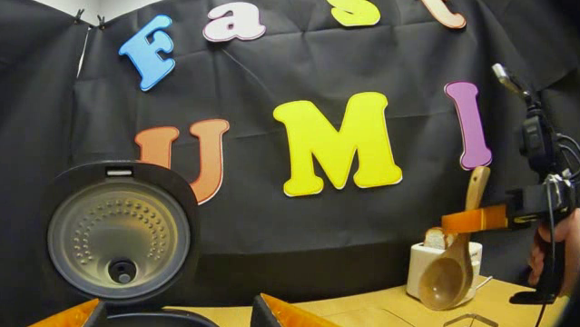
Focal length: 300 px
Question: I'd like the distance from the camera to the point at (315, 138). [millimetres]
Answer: 766mm

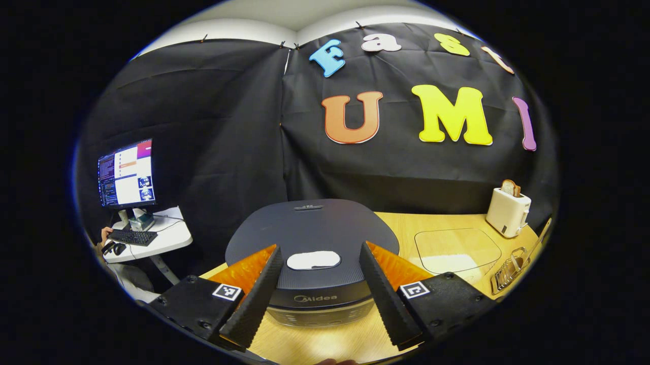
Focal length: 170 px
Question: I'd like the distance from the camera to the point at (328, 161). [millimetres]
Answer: 720mm

